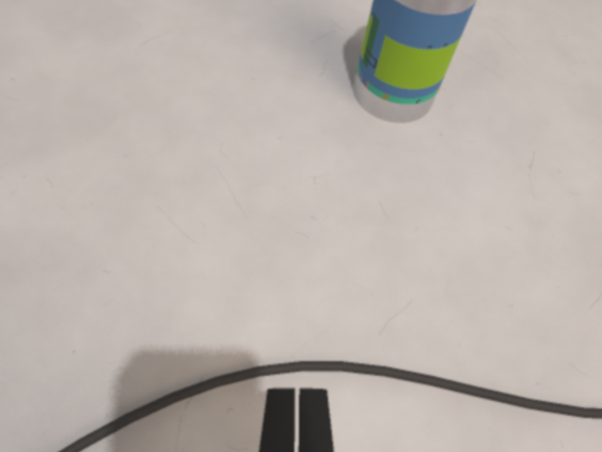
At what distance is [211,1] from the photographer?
1.140ft

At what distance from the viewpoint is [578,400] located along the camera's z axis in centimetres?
23.2

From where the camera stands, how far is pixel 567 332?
24.8cm

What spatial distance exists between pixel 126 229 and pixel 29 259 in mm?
44

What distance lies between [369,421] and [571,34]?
301 millimetres

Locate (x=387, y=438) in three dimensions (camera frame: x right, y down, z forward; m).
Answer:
(0.035, 0.085, 0.216)

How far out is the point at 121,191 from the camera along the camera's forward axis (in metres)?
0.27

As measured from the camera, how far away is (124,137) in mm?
283

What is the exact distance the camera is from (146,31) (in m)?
0.33

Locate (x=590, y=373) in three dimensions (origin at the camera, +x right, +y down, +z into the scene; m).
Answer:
(0.128, 0.066, 0.239)

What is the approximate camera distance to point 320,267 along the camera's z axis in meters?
0.25

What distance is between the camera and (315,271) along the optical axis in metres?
0.25

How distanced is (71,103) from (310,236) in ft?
0.49
